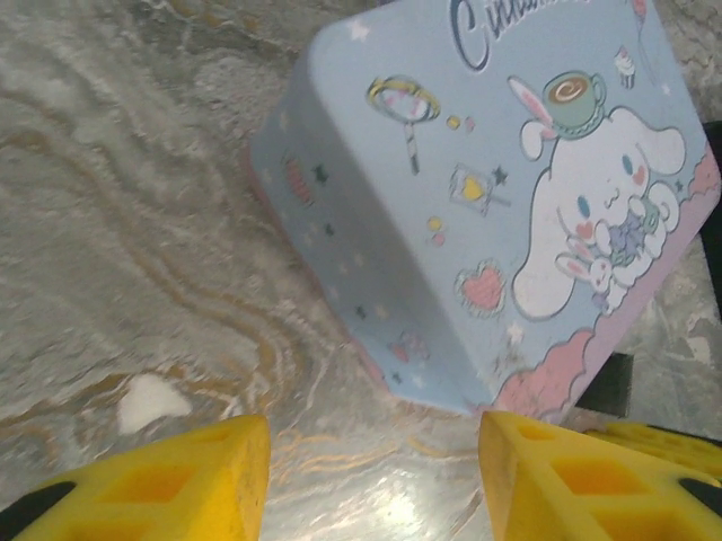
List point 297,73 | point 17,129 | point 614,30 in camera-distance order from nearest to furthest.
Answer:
1. point 297,73
2. point 17,129
3. point 614,30

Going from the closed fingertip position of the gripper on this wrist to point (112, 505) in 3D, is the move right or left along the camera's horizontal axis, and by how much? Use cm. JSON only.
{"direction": "left", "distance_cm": 3.5}

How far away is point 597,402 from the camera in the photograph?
210 mm

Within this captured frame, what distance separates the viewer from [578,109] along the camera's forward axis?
0.154 metres

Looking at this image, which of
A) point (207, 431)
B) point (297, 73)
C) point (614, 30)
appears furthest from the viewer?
point (614, 30)

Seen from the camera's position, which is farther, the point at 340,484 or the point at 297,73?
the point at 340,484

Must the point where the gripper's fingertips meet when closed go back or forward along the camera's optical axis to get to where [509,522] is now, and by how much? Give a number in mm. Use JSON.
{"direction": "back", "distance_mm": 18}

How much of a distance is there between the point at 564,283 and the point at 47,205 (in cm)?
16.5

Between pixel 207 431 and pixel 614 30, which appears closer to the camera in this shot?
pixel 207 431

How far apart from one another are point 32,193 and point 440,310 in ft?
0.425

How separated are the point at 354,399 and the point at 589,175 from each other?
123mm

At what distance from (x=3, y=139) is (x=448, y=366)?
150 millimetres

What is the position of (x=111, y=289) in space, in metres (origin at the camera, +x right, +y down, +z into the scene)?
(-0.084, 0.006, 0.144)

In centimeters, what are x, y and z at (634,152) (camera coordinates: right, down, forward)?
(10.4, -4.6, 16.9)

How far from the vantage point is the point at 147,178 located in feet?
0.500

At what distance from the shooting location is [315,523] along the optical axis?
169 mm

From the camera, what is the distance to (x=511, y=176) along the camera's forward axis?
134 millimetres

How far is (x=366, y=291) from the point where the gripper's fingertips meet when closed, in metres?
0.059

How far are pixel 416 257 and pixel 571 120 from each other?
83 millimetres

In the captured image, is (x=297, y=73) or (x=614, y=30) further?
(x=614, y=30)

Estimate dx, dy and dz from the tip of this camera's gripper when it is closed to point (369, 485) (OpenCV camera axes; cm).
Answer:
(0.0, 5.3, 8.9)

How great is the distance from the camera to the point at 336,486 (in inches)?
6.87

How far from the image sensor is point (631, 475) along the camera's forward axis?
0.065 meters

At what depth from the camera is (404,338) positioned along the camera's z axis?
14.1 cm

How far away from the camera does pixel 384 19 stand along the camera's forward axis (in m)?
0.116

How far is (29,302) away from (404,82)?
12.8cm

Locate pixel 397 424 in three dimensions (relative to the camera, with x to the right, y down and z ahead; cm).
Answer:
(1.3, 6.6, 19.1)
